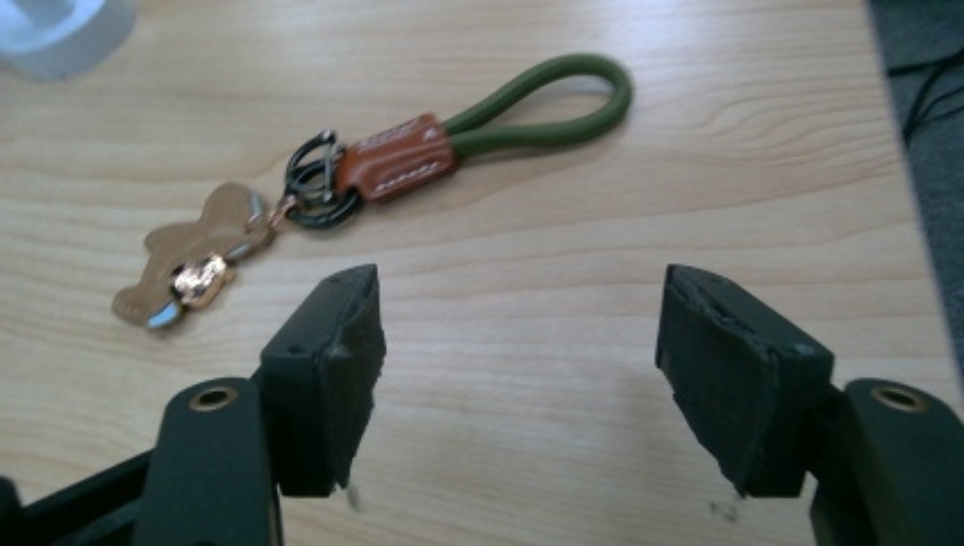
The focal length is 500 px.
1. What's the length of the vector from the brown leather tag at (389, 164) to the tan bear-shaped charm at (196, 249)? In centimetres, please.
7.1
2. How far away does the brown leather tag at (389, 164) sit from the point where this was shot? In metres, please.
0.158
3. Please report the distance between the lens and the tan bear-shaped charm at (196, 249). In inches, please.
6.4
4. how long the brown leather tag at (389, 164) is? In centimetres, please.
3.8
